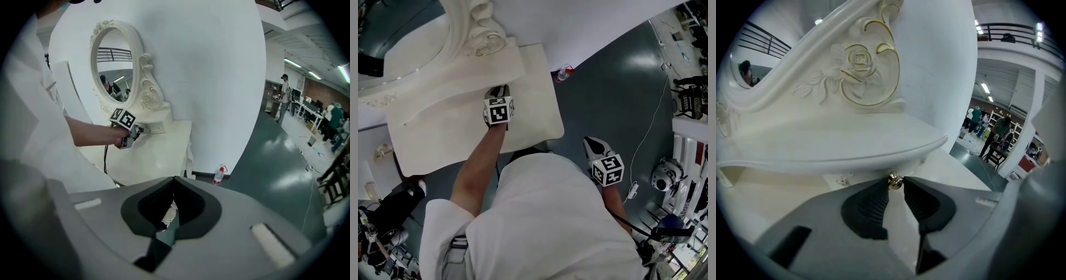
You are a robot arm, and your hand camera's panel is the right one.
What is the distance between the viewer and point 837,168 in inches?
2.26

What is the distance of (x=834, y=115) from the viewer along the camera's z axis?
0.14 meters

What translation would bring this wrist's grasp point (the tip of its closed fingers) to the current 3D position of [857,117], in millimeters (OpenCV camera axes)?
(-75, -96, 36)

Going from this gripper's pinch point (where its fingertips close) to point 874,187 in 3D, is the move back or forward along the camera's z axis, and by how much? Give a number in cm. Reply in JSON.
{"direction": "back", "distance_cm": 3.0}

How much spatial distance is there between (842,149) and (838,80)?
133 millimetres

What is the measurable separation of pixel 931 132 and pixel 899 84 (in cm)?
16.9

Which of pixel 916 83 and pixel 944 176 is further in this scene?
pixel 916 83

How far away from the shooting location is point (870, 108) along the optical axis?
0.17m

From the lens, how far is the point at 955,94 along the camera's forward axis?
0.32 m

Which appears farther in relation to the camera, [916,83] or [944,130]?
[944,130]

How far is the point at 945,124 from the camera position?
15.69 inches

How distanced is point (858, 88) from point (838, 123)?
0.08 meters

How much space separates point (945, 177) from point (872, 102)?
23.3 cm

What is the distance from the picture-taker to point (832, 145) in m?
0.07

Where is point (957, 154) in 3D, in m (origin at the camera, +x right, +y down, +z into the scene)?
(1.637, 0.359, 1.765)

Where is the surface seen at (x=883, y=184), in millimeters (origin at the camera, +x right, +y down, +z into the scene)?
(-10, 53, 91)

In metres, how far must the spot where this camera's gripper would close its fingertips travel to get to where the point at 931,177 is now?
0.09

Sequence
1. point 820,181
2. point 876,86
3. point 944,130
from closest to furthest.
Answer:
point 820,181 → point 876,86 → point 944,130

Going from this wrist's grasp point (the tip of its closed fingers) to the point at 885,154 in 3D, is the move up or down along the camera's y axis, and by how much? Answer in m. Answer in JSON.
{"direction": "up", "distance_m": 0.040}

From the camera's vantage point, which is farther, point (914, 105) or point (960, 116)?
point (960, 116)

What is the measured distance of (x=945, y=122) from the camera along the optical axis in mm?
392

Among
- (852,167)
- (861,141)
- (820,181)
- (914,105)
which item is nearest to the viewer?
(852,167)

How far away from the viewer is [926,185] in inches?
3.02

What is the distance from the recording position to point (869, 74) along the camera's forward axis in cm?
12.7

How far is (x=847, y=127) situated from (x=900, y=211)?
14.5 centimetres

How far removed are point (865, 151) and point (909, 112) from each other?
232mm

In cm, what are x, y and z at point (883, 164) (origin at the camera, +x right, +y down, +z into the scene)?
(-0.8, 2.2, 7.2)
